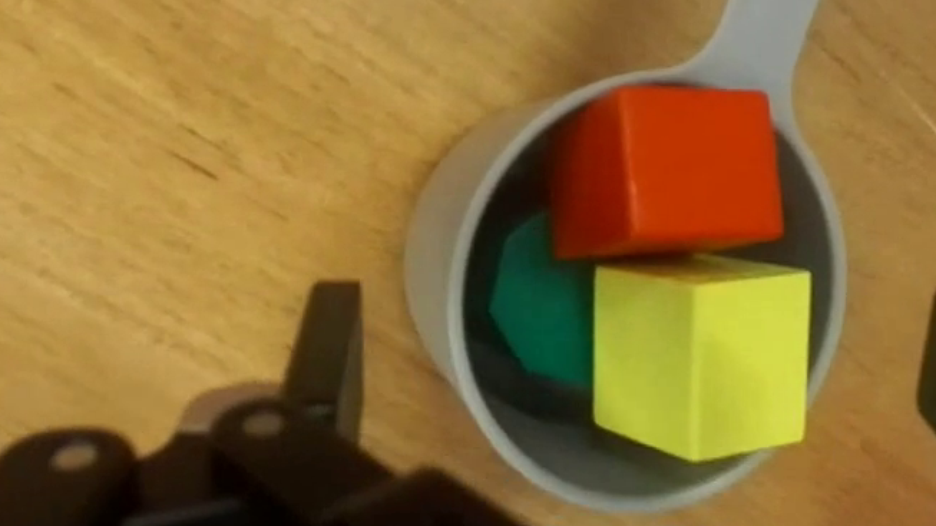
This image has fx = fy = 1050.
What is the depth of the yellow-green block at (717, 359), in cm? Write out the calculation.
Actual size ≈ 4.1 cm
Opposite edges: (594, 359), (807, 359)
Apparent size = 807 − 594 = 213 px
Depth = focal length × actual size ÷ apparent size = 1050 × 4.1 ÷ 213 = 20.2 cm
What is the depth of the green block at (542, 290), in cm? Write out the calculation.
Actual size ≈ 3.4 cm
Opposite edges: (541, 375), (543, 213)
Apparent size = √((543 − 541)² + (375 − 213)²) = 162 px
Depth = focal length × actual size ÷ apparent size = 1050 × 3.4 ÷ 162 = 22.0 cm
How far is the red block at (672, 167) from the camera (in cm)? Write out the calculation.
Actual size ≈ 4.2 cm
Opposite edges: (551, 175), (776, 162)
Apparent size = √((776 − 551)² + (175 − 162)²) = 225 px
Depth = focal length × actual size ÷ apparent size = 1050 × 4.2 ÷ 225 = 19.6 cm
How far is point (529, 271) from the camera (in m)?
0.216
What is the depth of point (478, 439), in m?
0.260
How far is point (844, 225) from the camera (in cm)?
28.8
